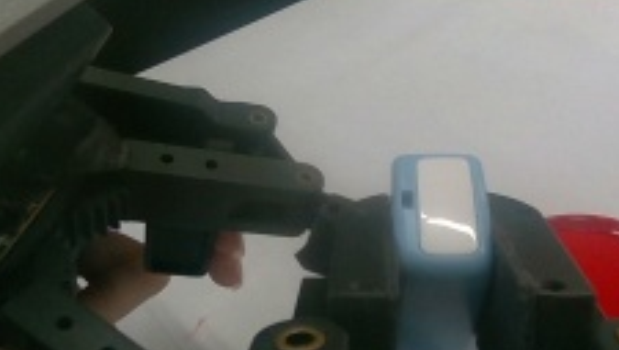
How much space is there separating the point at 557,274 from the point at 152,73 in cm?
46.0

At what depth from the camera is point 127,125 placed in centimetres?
15.6

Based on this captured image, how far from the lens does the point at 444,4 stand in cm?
47.8

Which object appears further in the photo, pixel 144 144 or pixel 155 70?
pixel 155 70

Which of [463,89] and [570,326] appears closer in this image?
[570,326]

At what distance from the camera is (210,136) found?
0.157m

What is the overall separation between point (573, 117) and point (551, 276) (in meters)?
0.272

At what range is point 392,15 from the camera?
48.4cm

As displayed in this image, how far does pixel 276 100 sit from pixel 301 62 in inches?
2.20

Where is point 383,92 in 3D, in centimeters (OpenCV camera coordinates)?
(4.9, -5.3, 38.6)

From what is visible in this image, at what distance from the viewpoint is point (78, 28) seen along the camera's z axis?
0.118 metres

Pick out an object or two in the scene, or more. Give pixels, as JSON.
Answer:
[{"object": "small blue-and-white plastic block", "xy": [438, 282]}]

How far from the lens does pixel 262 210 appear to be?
143mm

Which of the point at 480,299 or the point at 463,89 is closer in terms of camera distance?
the point at 480,299

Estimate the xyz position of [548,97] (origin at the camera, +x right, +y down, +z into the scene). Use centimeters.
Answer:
(13.9, -4.5, 33.6)

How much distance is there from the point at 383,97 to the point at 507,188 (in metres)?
0.123

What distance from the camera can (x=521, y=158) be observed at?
29.7 centimetres

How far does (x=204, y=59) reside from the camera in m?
0.495
